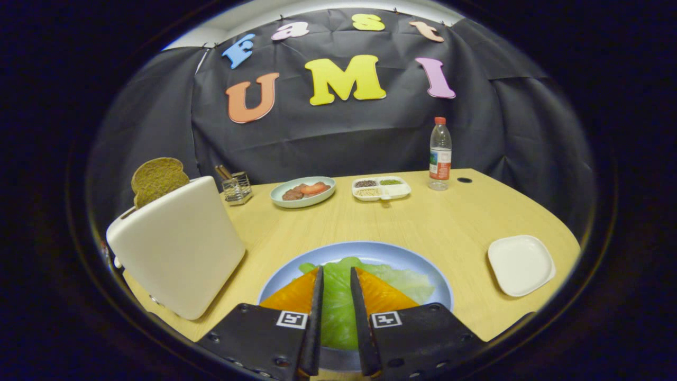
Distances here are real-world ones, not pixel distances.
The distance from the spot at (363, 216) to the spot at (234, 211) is 42.2cm.
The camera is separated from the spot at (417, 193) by 43.8cm.
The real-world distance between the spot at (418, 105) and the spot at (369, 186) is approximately 53.9cm.
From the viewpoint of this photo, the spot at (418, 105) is 63.1cm away.
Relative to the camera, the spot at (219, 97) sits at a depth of 59.5cm.
